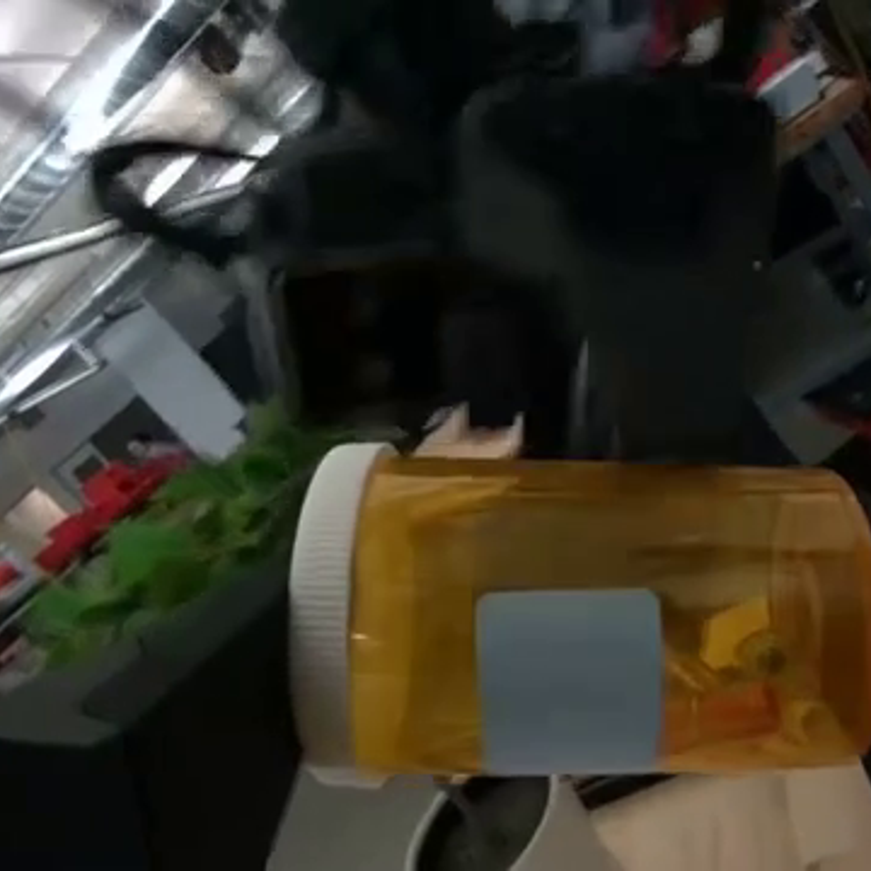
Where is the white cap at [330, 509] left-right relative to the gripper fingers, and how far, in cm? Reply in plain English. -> To be in line with the white cap at [330, 509], the fingertips should slide 3.2 centimeters left.
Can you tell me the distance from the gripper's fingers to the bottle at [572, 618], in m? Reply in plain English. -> The separation between the fingertips and the bottle at [572, 618] measures 0.022 meters.
